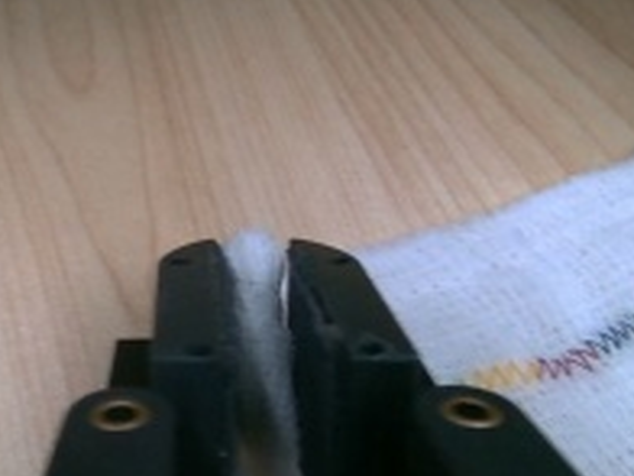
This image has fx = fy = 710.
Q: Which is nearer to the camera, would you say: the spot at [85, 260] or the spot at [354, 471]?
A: the spot at [354, 471]
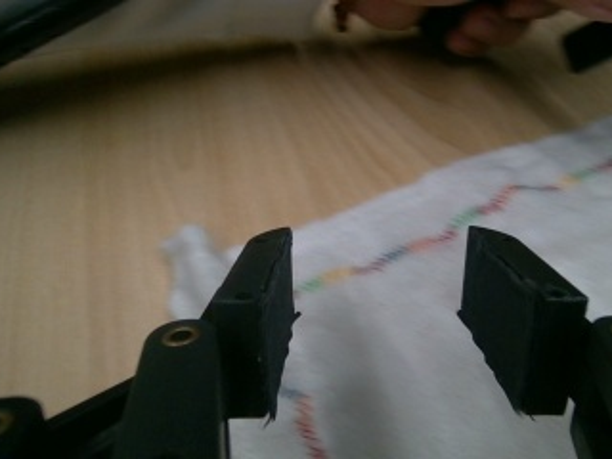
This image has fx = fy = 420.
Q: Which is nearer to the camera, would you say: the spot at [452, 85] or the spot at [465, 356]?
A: the spot at [465, 356]
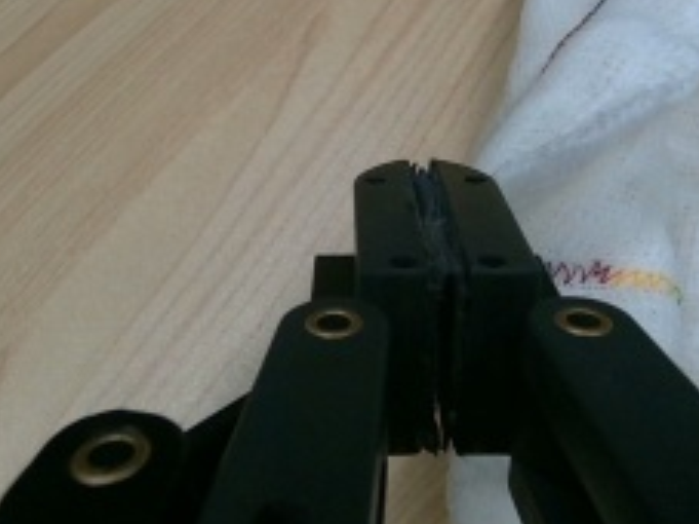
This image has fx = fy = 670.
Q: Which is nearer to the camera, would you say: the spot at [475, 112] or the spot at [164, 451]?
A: the spot at [164, 451]
